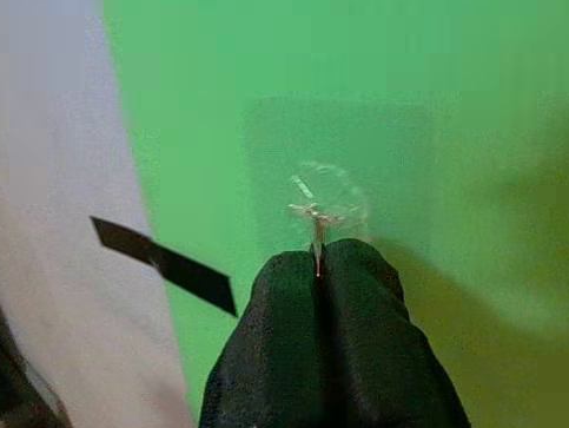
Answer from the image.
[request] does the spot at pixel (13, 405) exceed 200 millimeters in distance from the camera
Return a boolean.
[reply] true
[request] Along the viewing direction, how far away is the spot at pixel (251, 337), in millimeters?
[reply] 68 millimeters
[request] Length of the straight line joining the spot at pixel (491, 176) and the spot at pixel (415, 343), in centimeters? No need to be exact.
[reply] 4 centimeters
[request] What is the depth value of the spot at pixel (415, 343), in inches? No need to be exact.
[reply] 3 inches
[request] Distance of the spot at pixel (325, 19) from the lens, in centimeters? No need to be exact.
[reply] 10 centimeters
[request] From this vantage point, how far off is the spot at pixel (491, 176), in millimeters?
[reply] 89 millimeters
